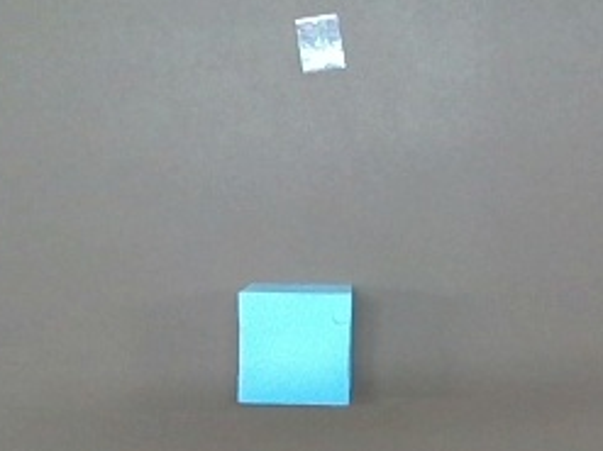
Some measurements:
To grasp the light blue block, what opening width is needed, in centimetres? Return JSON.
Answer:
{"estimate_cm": 6}
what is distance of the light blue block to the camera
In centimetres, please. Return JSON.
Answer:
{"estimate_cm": 54}
